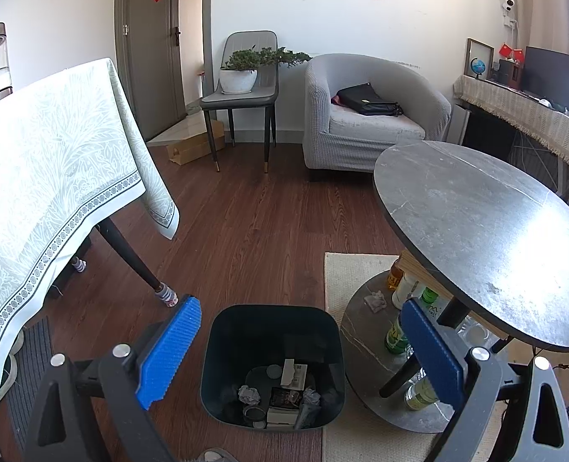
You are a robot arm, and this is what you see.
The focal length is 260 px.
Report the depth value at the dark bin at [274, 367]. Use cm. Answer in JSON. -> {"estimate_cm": 59.4}
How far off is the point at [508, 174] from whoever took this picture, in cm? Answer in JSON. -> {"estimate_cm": 36.1}
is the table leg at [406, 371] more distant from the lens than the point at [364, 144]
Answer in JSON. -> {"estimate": false}
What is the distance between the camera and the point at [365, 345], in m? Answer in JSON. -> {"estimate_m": 0.520}
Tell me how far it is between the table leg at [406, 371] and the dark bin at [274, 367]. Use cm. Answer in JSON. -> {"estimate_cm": 36.4}
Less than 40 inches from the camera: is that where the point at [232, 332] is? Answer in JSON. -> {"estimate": true}
